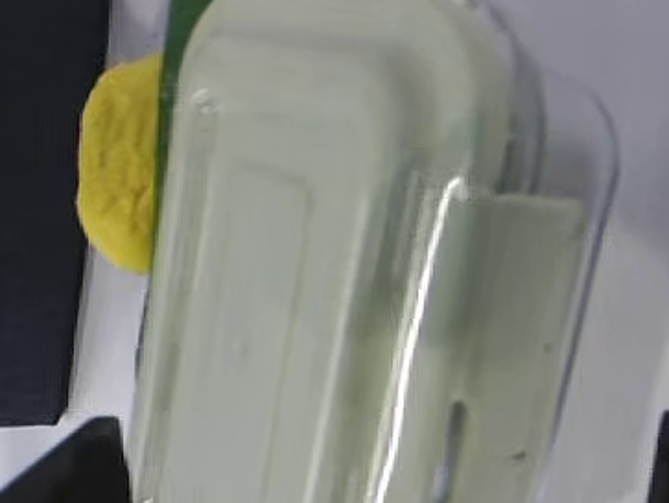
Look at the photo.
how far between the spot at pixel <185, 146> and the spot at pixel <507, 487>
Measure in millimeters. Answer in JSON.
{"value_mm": 102}
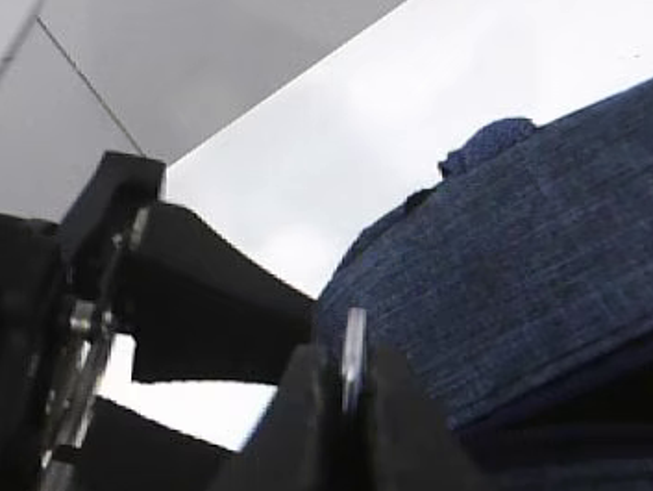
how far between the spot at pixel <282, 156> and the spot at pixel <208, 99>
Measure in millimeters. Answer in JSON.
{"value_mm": 498}
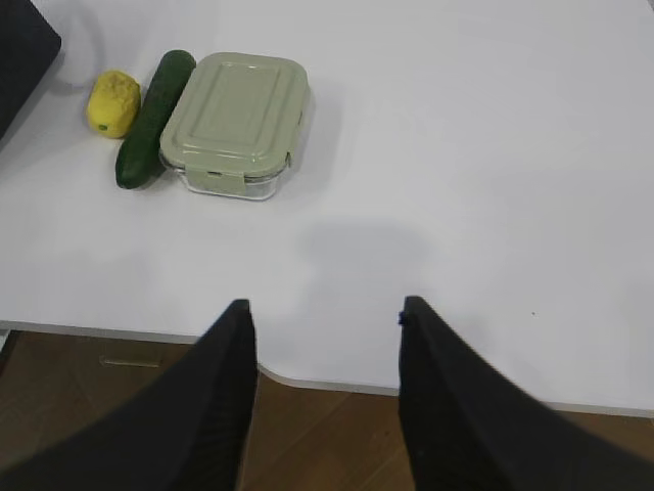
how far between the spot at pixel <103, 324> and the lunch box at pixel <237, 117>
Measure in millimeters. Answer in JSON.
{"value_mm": 186}
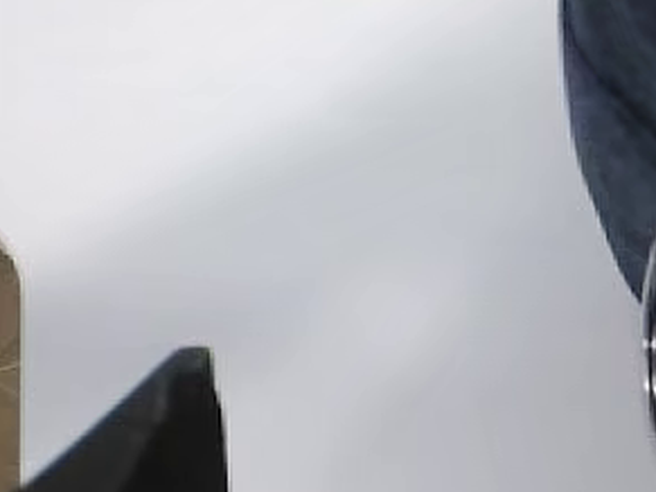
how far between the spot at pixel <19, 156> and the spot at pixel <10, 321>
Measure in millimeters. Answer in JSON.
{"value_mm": 994}
